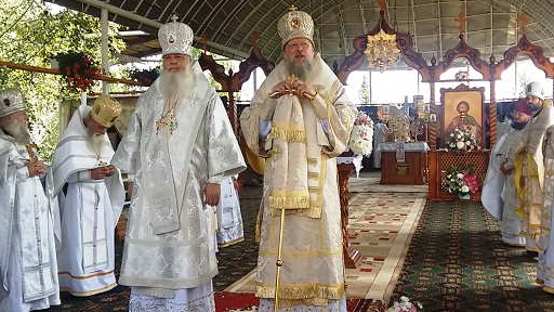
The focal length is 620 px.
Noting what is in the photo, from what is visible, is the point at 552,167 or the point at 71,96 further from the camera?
the point at 71,96

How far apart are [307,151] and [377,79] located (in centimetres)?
2551

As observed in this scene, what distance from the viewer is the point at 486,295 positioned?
5294 mm

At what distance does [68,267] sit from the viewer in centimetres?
566

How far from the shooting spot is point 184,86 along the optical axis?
4517 mm

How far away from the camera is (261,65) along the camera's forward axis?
12.0 metres

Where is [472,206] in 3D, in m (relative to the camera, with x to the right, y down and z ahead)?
(3.75, 0.97, 11.81)

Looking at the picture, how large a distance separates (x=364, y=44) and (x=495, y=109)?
3.22 meters

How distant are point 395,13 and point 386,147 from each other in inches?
353

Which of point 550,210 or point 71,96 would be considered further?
point 71,96

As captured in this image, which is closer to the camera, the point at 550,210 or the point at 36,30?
the point at 550,210

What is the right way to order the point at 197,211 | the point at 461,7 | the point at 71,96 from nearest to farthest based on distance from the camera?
the point at 197,211
the point at 71,96
the point at 461,7

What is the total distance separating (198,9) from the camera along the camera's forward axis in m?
15.8

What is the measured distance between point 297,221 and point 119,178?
2.80 metres

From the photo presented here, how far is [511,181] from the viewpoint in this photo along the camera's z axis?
295 inches

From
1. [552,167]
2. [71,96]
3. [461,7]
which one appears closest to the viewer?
[552,167]

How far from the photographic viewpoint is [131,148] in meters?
4.53

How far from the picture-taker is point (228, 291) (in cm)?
550

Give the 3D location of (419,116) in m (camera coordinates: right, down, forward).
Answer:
(4.82, -1.34, 20.92)

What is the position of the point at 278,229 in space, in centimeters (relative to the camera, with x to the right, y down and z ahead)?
(1, 45, 386)

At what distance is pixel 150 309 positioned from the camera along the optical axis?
14.3 feet

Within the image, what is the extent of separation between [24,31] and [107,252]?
1017cm

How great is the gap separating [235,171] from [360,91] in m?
23.5
